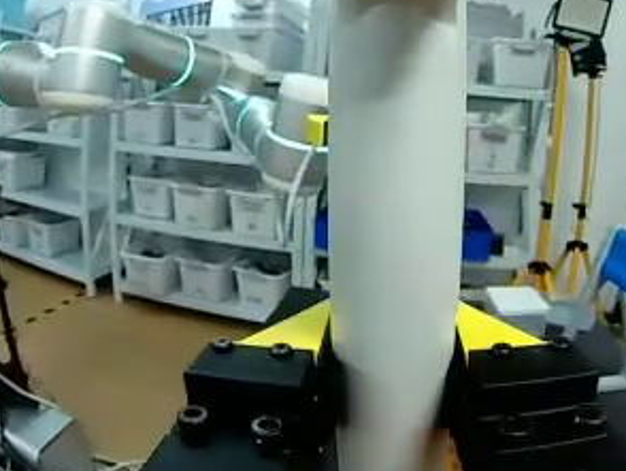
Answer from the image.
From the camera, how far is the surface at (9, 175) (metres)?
2.689

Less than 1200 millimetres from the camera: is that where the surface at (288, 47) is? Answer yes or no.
No

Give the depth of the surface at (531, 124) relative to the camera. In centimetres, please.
224.5

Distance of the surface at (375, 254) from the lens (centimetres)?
7.9

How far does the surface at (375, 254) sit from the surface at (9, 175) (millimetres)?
3437

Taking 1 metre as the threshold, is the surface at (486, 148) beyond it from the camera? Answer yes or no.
Yes

